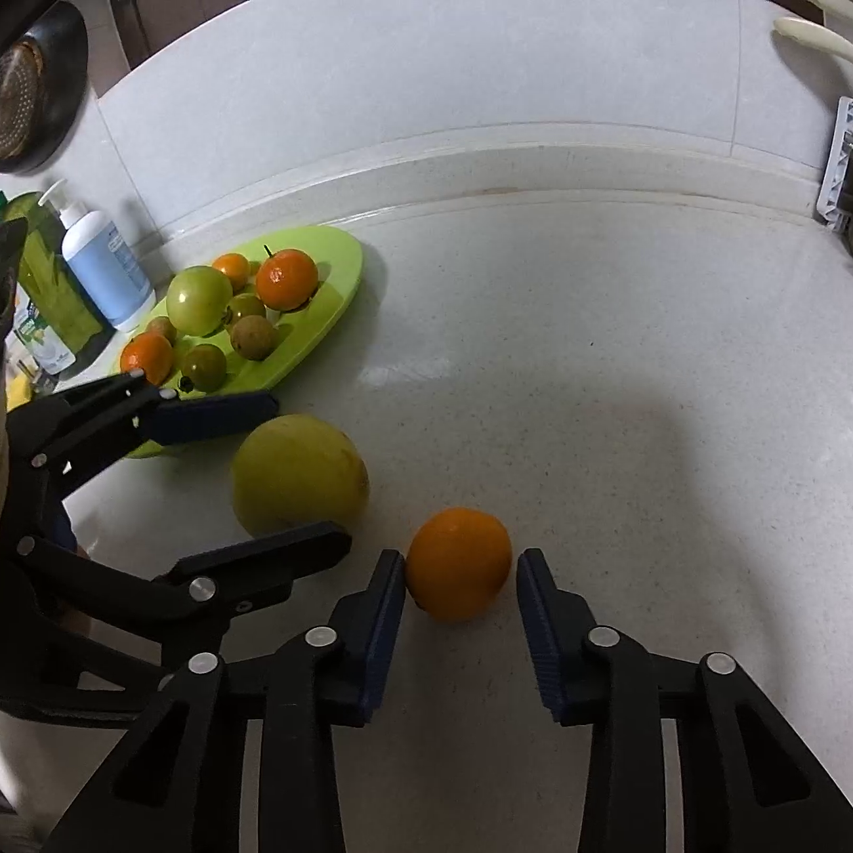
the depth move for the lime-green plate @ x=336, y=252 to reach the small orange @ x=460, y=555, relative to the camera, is closer
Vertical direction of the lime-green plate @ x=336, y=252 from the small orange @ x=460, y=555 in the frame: up
